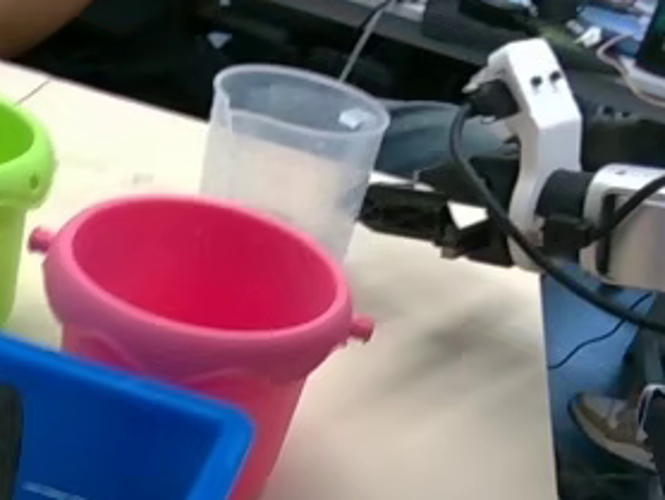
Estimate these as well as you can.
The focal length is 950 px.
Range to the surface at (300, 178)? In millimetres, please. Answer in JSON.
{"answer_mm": 490}

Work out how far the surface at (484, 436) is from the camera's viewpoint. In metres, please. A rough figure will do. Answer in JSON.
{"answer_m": 0.47}

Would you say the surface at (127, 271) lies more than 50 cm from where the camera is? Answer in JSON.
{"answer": false}

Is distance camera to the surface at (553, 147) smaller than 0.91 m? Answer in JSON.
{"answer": true}

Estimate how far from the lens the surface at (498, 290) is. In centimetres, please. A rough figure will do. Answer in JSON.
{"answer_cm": 62}

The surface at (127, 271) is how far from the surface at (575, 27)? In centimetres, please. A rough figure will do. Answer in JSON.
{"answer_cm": 109}

